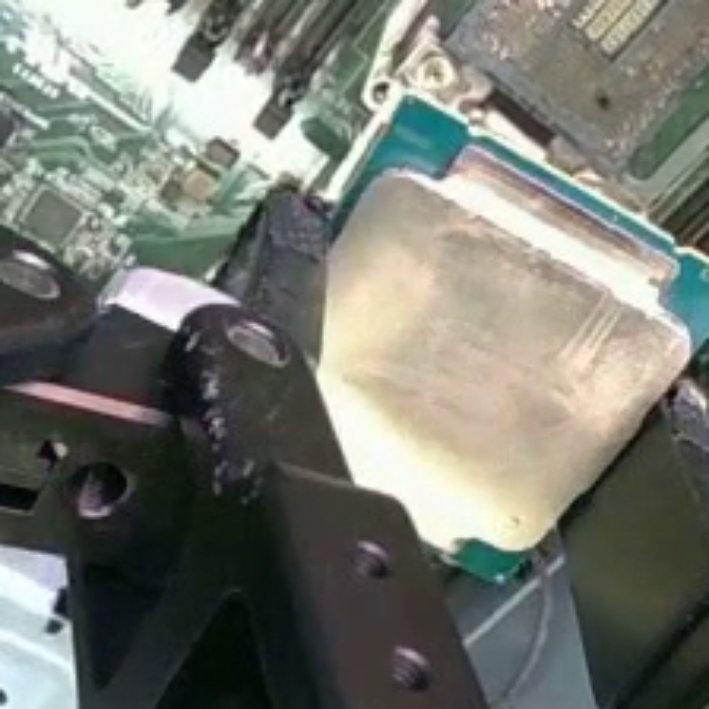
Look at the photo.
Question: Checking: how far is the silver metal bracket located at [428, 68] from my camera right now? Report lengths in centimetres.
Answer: Approximately 27.5cm.

